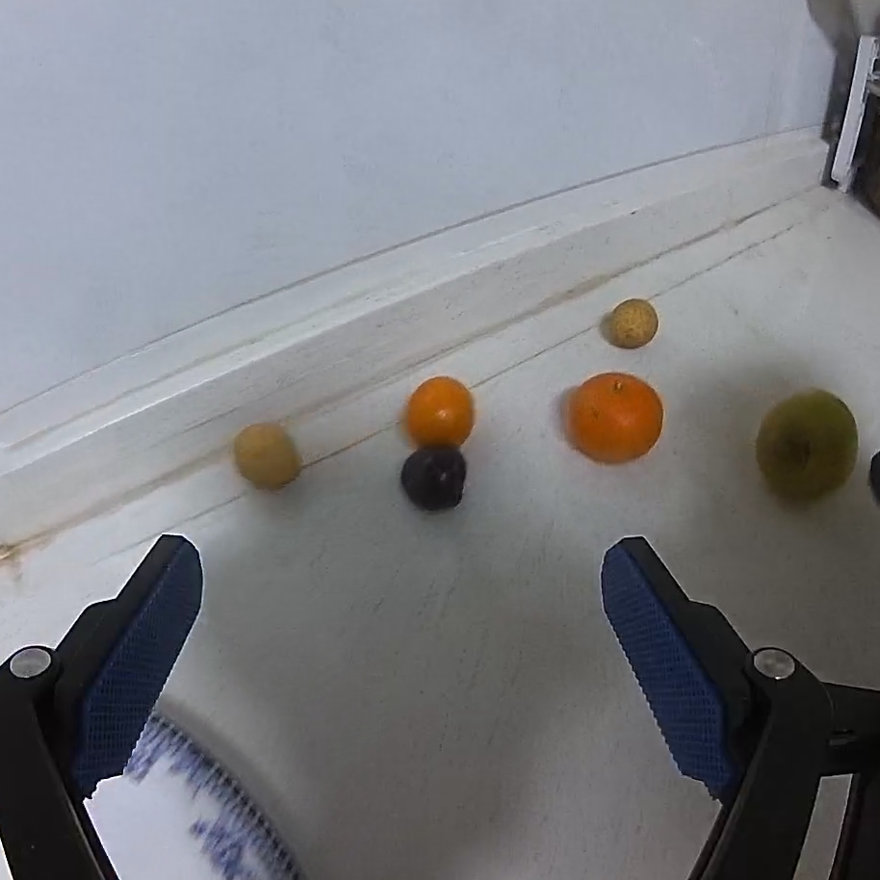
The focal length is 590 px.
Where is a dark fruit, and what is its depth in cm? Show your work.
Pixel: (432, 477)
Edges: (400, 478), (465, 478)
Apparent size = 465 - 400 = 65 px
Physical size: about 2.6 cm
Depth = focal length * physical size / apparent size = 590 * 2.6 / 65 = 23.6 cm
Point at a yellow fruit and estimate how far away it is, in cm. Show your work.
Pixel: (266, 454)
Edges: (250, 426), (281, 488)
Apparent size = sqrt((281 - 250)^2 + (488 - 426)^2) = 69 px
Physical size: about 2.9 cm
Depth = focal length * physical size / apparent size = 590 * 2.9 / 69 = 24.8 cm
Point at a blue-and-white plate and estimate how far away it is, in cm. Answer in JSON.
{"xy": [165, 833], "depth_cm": 14.0}
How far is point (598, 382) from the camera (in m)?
0.24
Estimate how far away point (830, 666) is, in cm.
16.5
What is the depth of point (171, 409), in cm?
24.3
